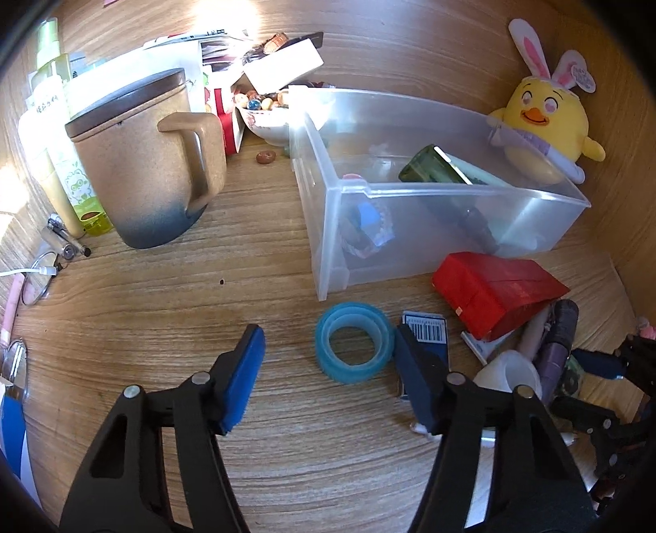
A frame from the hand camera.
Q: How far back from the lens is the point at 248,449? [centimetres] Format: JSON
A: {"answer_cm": 9.0}
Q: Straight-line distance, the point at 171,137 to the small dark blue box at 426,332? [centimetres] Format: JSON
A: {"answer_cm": 18.1}
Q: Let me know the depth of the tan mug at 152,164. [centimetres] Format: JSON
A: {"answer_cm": 11.1}
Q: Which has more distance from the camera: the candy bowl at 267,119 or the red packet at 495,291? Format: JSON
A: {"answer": "candy bowl"}
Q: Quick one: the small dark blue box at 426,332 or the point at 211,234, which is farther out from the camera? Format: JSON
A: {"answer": "point at 211,234"}
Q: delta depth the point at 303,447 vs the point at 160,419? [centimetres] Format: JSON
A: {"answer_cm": 3.6}
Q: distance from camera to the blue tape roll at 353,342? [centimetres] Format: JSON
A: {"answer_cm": 12.9}
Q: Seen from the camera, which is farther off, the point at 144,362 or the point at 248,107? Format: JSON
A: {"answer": "point at 248,107"}
